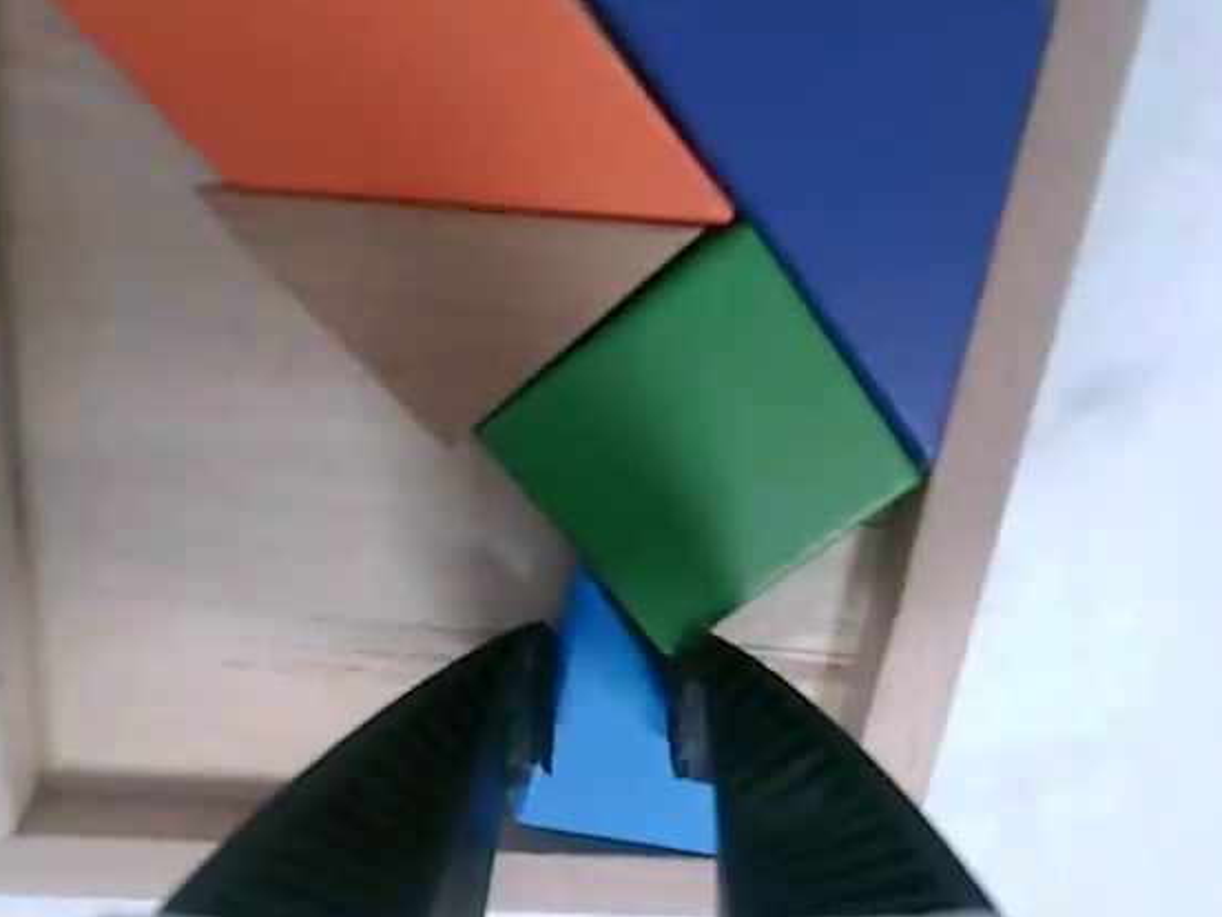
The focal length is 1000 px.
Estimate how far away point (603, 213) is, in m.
0.105
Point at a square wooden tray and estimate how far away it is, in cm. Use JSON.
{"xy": [191, 550], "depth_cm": 11.8}
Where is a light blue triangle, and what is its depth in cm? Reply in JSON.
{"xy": [614, 787], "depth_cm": 12.7}
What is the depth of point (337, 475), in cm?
11.7
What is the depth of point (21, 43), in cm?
9.9
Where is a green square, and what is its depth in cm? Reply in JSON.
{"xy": [702, 444], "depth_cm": 11.2}
